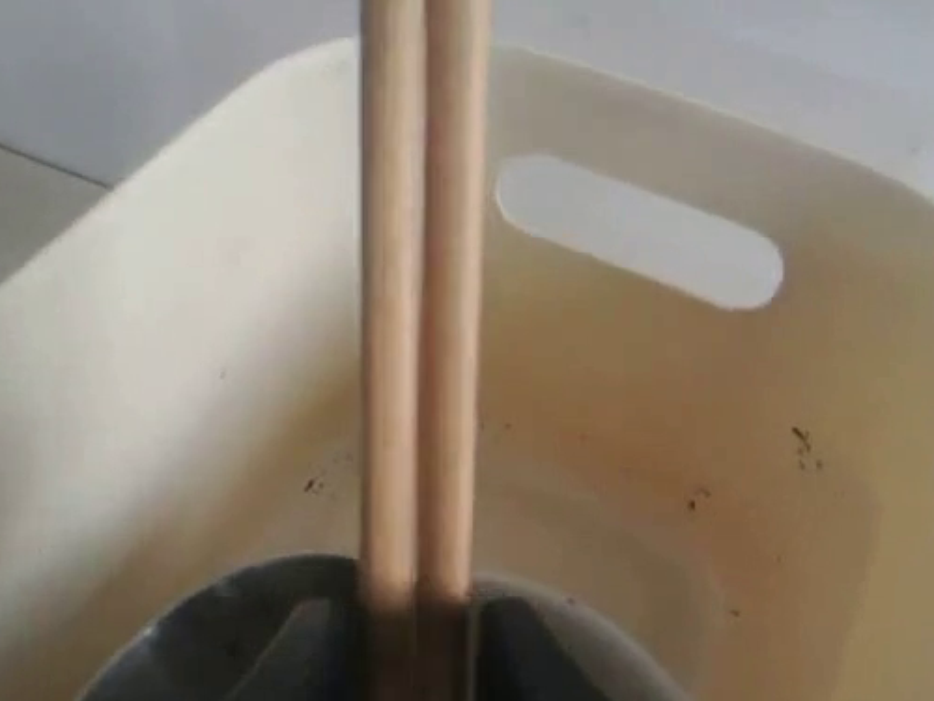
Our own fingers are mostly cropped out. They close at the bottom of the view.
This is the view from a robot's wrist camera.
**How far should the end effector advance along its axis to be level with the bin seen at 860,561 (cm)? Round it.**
9 cm

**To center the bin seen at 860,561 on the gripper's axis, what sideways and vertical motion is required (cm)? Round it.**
Right 10 cm, down 3 cm

